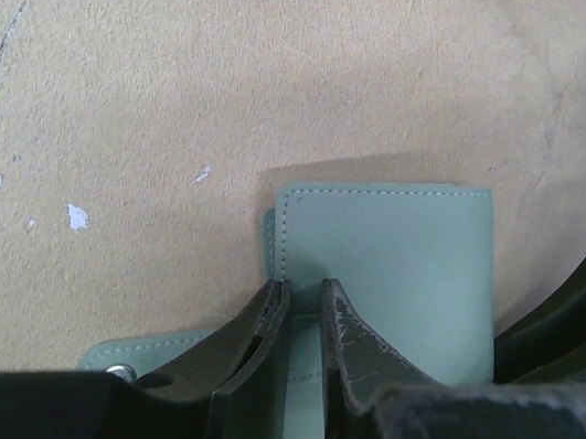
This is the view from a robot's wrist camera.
how far away is point <43, 9> from the camera in this shot
128 mm.
Seen from the camera, which is farther off, point <11, 49> or point <481, 248>?
Point <481, 248>.
Verify: point <297, 125> has smaller depth from the camera than point <540, 434>. Return a boolean.
False
between point <272, 42> and point <162, 407> which is further from camera
Point <272, 42>.
Kindly provide the distance between point <481, 248> and point <43, 9>.
146 mm.
